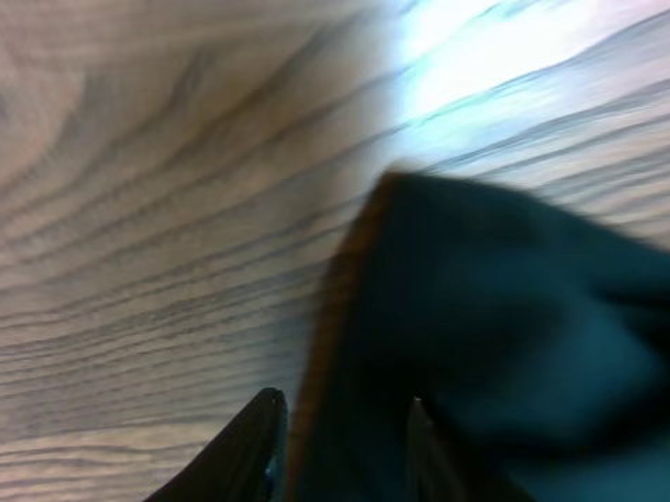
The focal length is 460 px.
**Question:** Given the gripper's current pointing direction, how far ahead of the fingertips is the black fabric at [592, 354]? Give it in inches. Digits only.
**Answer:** 2.1

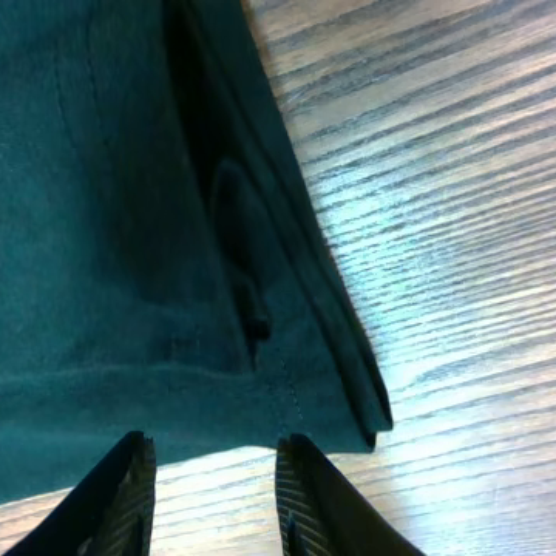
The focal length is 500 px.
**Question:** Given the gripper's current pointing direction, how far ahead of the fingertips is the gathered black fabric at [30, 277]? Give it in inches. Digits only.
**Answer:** 1.7

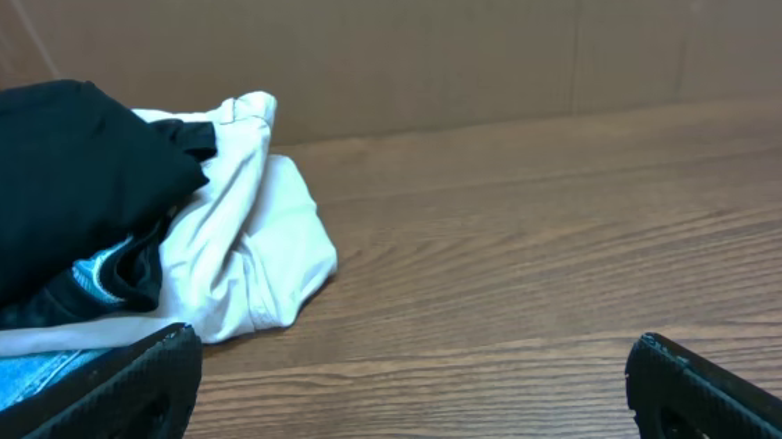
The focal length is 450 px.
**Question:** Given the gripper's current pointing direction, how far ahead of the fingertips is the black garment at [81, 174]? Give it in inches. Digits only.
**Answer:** 7.9

